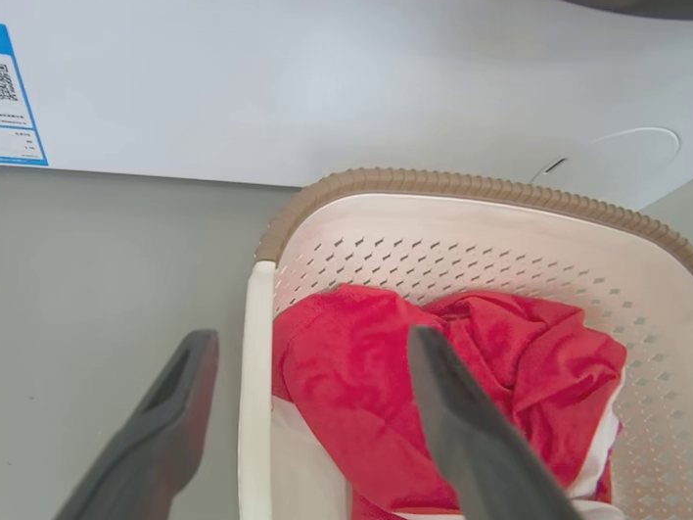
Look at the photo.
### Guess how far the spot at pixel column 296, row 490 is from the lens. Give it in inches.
11.9 in

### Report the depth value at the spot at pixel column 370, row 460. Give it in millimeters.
303 mm

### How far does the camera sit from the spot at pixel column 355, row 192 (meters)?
0.296 m

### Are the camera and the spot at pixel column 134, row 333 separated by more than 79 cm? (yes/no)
no

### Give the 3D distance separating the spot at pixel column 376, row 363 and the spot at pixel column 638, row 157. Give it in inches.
11.5 in

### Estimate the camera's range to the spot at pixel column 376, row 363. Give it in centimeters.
33.0 cm

